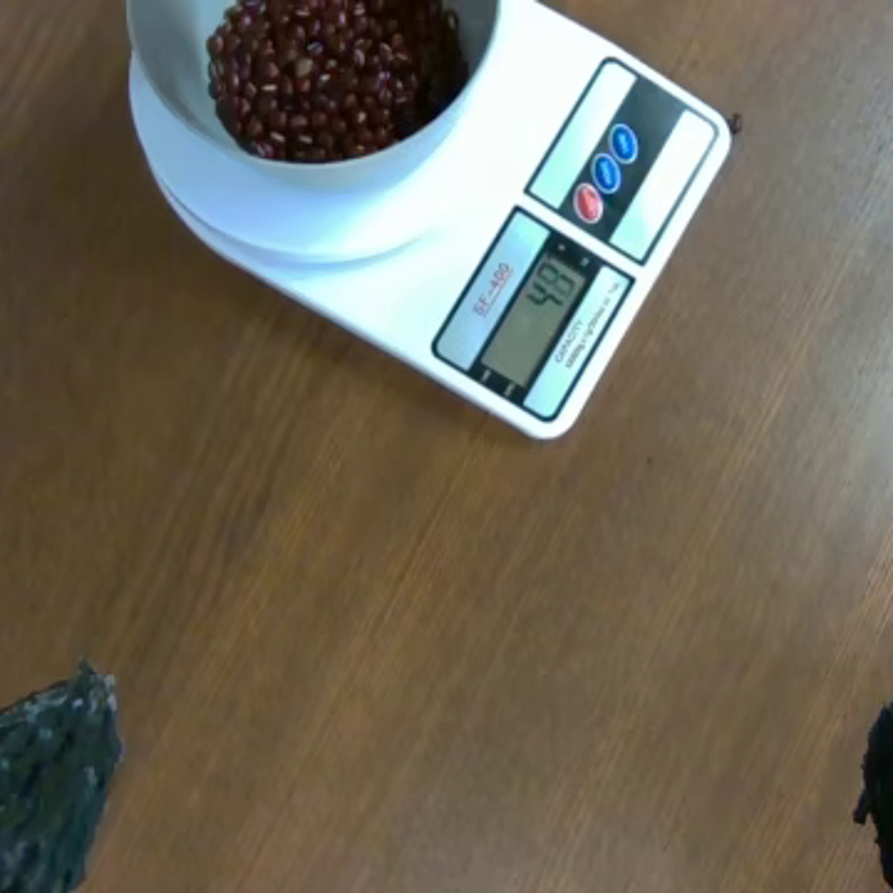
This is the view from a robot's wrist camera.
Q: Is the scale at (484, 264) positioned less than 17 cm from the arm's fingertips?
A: no
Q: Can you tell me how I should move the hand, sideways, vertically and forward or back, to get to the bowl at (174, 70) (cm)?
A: 11.3 cm left, 6.8 cm up, 23.1 cm forward
